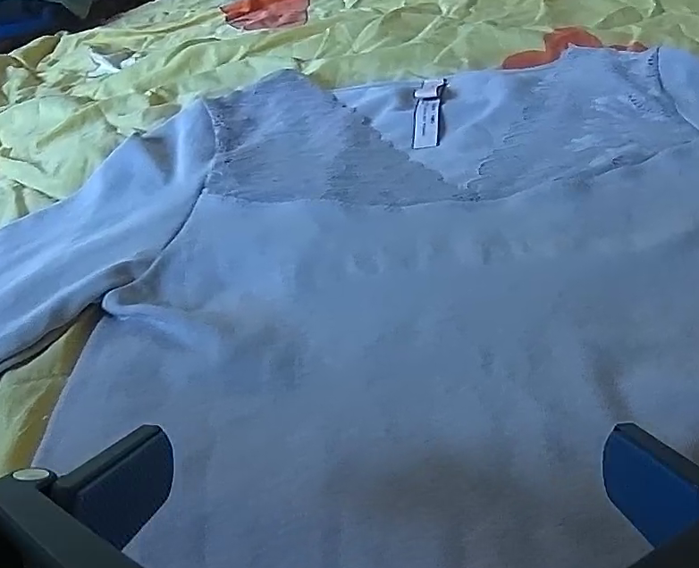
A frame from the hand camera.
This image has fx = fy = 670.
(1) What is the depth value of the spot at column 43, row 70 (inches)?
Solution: roughly 23.6in
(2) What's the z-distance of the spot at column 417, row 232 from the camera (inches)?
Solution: roughly 10.8in
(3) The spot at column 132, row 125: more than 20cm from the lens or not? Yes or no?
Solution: yes
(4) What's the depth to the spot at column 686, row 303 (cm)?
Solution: roughly 21.2cm
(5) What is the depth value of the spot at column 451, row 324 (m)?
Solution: roughly 0.228m
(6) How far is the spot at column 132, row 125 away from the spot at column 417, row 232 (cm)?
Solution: roughly 24.0cm
